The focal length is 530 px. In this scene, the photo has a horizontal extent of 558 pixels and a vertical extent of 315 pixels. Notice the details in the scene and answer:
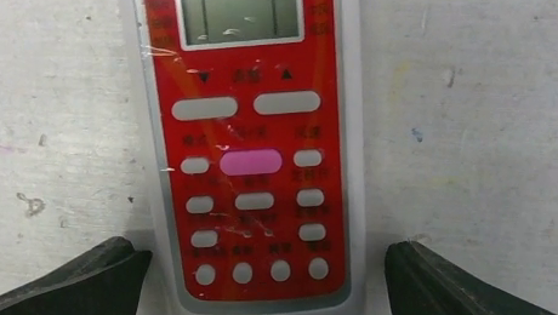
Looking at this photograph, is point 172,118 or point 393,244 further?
point 393,244

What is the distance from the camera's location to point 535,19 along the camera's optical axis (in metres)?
0.134

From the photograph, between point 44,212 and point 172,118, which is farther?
point 44,212

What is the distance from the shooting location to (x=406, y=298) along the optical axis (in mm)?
128

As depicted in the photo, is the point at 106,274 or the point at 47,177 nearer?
the point at 106,274

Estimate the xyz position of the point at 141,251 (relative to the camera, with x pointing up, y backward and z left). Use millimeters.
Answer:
(-27, -150, 39)

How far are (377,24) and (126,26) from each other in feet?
0.200

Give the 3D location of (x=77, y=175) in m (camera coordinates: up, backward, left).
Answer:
(-0.005, -0.145, 0.056)

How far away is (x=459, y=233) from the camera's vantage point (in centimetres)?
14.9

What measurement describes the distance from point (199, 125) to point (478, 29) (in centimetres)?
7.4

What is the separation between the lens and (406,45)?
0.136 meters

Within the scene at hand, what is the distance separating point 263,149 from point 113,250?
0.148 feet

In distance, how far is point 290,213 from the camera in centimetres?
12.8

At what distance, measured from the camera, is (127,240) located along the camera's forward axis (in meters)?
0.146

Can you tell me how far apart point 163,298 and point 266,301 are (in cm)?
3.6

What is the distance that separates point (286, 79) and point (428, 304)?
0.058 m

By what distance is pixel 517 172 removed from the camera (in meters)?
0.144

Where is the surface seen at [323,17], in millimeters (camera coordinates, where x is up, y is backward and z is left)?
(31, -117, -10)

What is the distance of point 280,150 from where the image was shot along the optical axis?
12.4 centimetres

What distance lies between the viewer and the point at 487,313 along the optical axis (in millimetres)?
87
